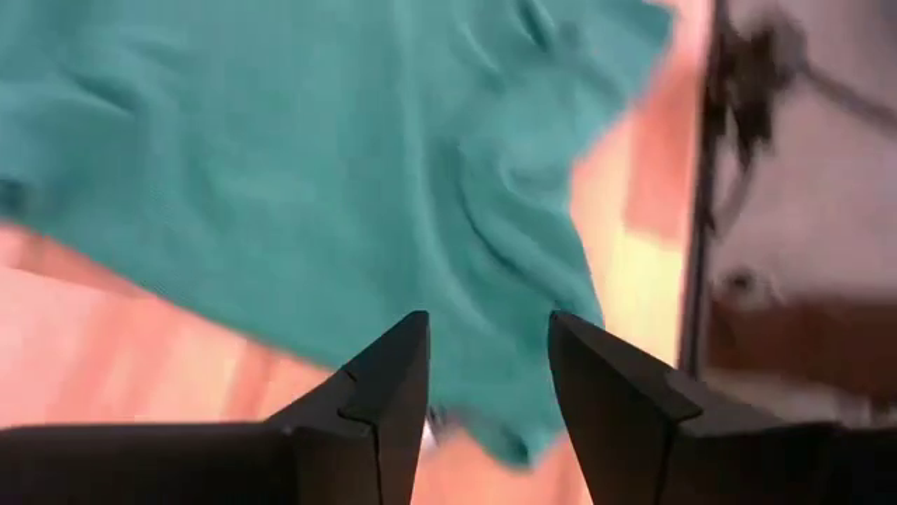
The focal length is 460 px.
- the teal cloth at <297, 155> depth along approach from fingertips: 126 millimeters
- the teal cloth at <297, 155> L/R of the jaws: left
